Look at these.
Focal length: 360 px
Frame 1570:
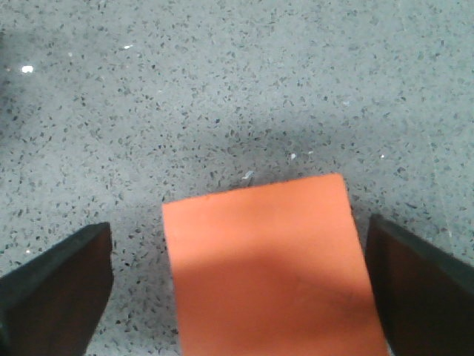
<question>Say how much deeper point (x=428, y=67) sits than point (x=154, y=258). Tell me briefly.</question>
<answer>Something like 3.6 centimeters.</answer>
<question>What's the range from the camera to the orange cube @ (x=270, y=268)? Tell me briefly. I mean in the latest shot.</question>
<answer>10.7 centimeters from the camera.</answer>
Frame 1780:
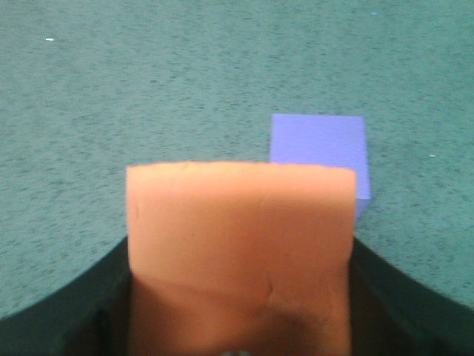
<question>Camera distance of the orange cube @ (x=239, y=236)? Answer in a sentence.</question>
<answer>I'd say 8.4 centimeters.</answer>
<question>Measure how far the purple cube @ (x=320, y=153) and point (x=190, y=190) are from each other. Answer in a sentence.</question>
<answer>The distance is about 16.1 centimeters.</answer>
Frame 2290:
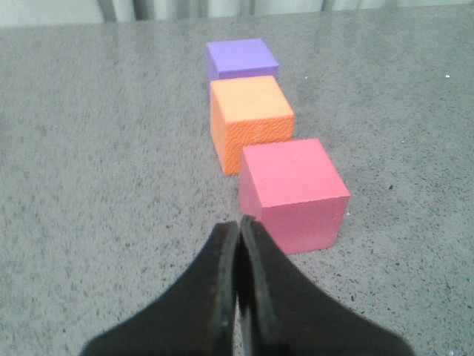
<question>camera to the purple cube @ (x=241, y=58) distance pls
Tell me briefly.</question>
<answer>Roughly 36.5 centimeters from the viewpoint.</answer>
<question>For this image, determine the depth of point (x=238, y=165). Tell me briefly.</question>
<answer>Estimated at 32.1 centimeters.</answer>
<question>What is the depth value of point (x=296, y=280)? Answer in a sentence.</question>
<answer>Point (x=296, y=280) sits about 8.1 centimeters away.</answer>
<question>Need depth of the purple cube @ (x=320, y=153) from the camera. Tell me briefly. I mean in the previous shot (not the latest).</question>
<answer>Roughly 23.2 centimeters.</answer>
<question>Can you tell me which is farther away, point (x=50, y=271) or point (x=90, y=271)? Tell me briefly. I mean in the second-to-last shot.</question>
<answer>Point (x=50, y=271), I'd say.</answer>
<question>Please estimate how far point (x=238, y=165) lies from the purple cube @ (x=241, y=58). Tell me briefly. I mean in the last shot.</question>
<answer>Best guess: 11.6 centimeters.</answer>
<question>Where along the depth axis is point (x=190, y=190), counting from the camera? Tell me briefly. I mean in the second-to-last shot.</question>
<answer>Maybe 8.4 centimeters.</answer>
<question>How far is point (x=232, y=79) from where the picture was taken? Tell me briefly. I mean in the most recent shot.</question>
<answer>Around 35.3 centimeters.</answer>
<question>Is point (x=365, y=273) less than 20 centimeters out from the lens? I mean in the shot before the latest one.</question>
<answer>Yep.</answer>
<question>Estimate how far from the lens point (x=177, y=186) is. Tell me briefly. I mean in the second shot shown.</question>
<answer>Depth: 8.4 centimeters.</answer>
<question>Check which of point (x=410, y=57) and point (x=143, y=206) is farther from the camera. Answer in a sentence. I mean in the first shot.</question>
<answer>My answer is point (x=410, y=57).</answer>
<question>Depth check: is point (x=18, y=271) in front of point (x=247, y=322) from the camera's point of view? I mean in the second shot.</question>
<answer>Nope.</answer>
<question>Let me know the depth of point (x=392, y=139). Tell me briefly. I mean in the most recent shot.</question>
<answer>Roughly 37.0 centimeters.</answer>
